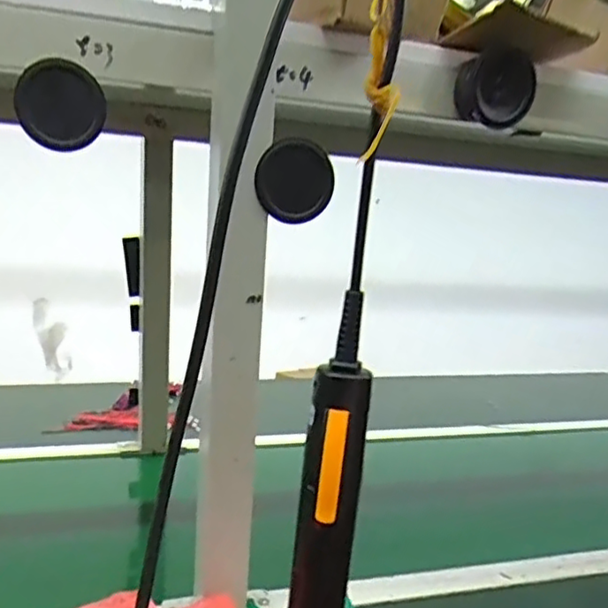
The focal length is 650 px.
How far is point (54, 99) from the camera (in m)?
0.473
